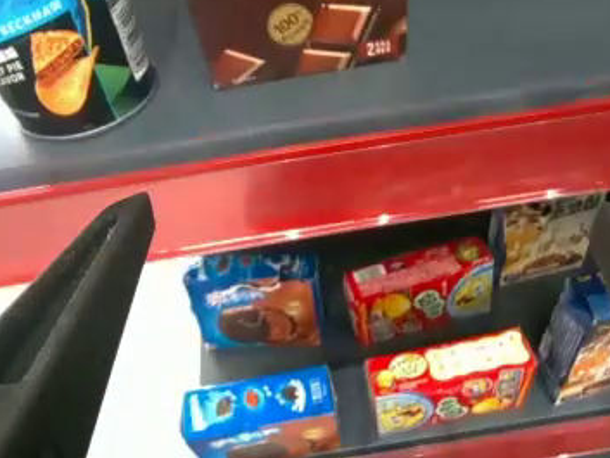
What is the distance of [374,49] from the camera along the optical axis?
0.255 meters

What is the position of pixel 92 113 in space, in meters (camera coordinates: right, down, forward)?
(-0.093, -0.051, 0.253)

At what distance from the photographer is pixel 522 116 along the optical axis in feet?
0.760

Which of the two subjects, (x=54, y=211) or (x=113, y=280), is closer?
(x=113, y=280)

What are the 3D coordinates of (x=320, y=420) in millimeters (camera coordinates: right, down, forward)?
(15, 175, 506)

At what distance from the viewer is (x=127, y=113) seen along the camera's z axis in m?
0.260

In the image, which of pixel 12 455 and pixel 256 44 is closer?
pixel 12 455

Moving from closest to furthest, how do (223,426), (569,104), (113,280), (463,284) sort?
(113,280), (569,104), (223,426), (463,284)

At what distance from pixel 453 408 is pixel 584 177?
35.3 cm

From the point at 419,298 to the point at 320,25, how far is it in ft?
1.293

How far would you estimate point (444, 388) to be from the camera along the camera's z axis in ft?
1.659

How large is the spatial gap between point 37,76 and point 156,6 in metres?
0.109

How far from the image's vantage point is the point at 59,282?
9.5 centimetres

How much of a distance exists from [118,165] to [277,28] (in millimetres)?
91

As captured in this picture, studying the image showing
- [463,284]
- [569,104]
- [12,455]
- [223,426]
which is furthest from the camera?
[463,284]

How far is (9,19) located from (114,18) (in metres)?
0.039

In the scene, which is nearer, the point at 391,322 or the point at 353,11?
the point at 353,11

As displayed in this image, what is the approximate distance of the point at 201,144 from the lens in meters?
0.246

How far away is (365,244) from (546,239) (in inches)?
7.85

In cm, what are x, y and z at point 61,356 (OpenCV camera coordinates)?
(-3.5, 1.9, 8.2)

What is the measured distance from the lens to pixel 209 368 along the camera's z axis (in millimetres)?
627

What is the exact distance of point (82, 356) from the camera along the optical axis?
9.0 centimetres

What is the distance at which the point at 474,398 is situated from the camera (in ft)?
1.723
